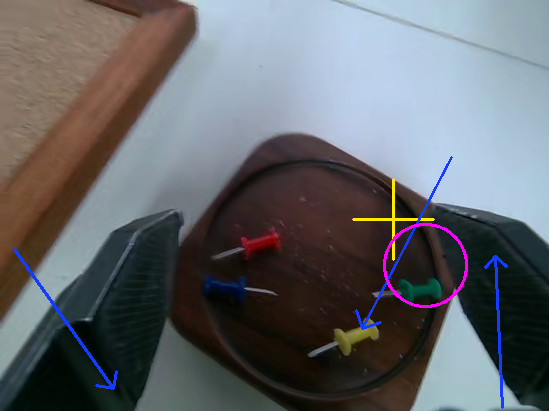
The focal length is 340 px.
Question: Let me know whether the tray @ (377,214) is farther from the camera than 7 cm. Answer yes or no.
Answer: Yes

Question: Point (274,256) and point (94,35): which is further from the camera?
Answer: Point (94,35)

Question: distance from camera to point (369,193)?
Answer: 14.8 cm

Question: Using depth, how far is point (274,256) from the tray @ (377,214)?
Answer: 4.9 cm

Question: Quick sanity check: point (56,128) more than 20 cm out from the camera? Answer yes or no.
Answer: No

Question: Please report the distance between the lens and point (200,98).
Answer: 16.3 cm

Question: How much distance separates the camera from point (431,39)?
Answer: 21.3 cm

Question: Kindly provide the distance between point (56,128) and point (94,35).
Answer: 5.7 cm

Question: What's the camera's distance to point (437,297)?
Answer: 12.8 cm

